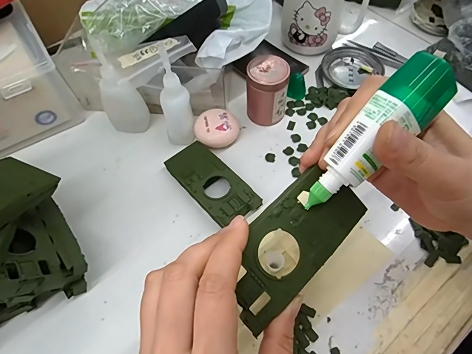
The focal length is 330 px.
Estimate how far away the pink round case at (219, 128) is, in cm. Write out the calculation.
Edge pixels: (193, 129), (240, 129)
Real size ≈ 5.2 cm
Apparent size = 240 - 193 = 47 px
Distance = focal length * real size / apparent size = 330 * 5.2 / 47 = 36.5 cm
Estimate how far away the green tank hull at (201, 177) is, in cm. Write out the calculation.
Edge pixels: (182, 149), (245, 216)
Real size ≈ 9.4 cm
Apparent size = sqrt((245 - 182)^2 + (216 - 149)^2) = 92 px
Distance = focal length * real size / apparent size = 330 * 9.4 / 92 = 33.7 cm
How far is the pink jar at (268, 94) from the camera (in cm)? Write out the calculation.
Edge pixels: (268, 54), (266, 126)
Real size ≈ 8.0 cm
Apparent size = sqrt((268 - 266)^2 + (126 - 54)^2) = 72 px
Distance = focal length * real size / apparent size = 330 * 8.0 / 72 = 36.7 cm
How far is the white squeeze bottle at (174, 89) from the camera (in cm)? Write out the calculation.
Edge pixels: (163, 42), (182, 146)
Real size ≈ 10.6 cm
Apparent size = sqrt((182 - 163)^2 + (146 - 42)^2) = 106 px
Distance = focal length * real size / apparent size = 330 * 10.6 / 106 = 33.0 cm
